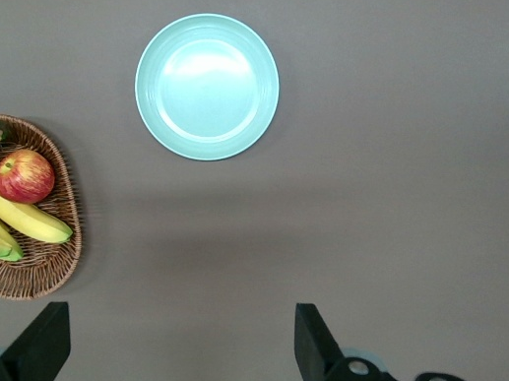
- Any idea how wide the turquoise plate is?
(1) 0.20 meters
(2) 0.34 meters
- 1
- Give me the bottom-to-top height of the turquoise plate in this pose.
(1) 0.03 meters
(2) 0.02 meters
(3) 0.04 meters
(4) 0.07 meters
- 2
